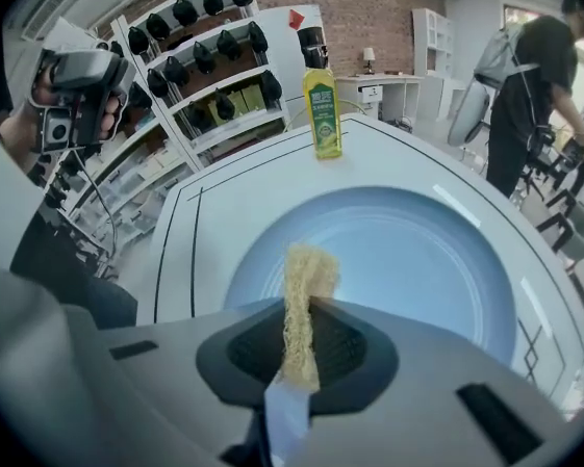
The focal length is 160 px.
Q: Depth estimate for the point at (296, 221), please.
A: 17.2 cm
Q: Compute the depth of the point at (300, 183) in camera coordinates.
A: 24.0 cm
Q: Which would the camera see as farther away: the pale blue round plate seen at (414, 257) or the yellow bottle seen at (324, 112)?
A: the yellow bottle
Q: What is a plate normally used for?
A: Serving or holding food
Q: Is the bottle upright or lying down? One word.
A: Upright
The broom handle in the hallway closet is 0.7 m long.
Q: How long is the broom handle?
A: 0.7 m
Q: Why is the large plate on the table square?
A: It isn't square; it's round.
